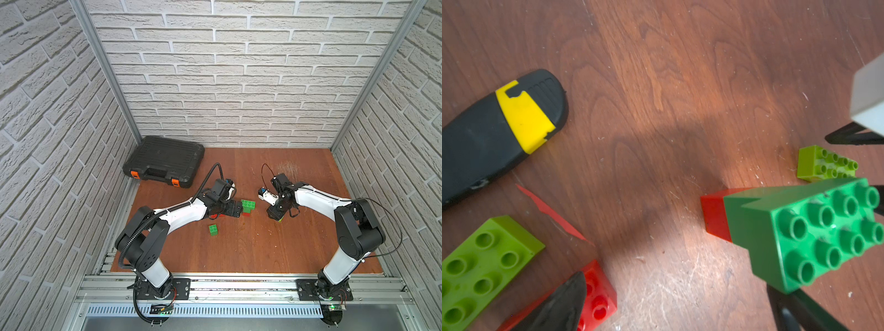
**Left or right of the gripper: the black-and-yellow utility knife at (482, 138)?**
left

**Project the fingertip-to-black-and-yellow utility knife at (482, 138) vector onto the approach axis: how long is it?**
approx. 4.5 cm

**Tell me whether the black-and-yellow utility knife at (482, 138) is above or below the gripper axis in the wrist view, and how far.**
up by 5.4 cm

